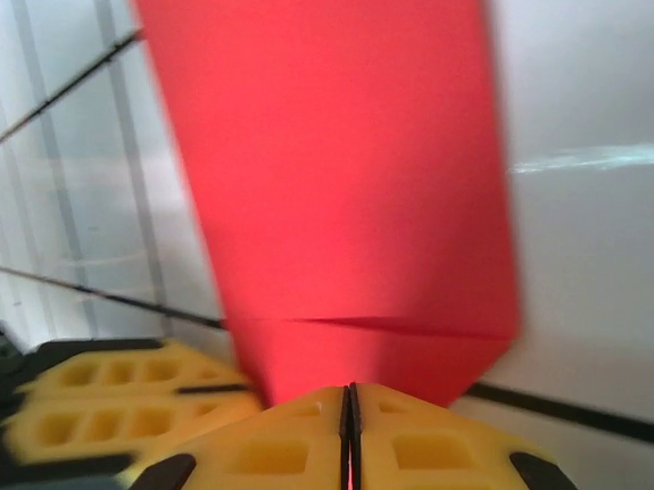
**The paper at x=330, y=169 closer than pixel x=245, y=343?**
yes

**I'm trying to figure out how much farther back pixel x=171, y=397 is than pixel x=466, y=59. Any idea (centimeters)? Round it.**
6 centimetres behind.

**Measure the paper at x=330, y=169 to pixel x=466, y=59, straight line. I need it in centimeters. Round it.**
That's roughly 4 centimetres.

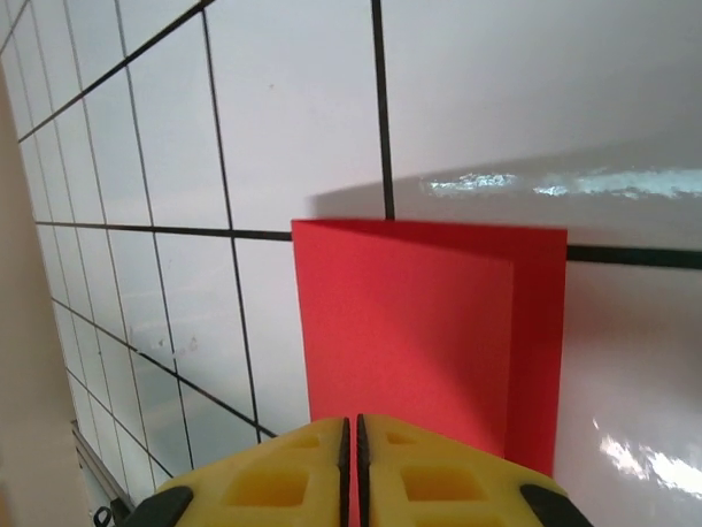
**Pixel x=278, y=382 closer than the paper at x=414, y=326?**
no

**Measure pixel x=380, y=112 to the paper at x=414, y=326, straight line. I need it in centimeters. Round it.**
That's roughly 6 centimetres.

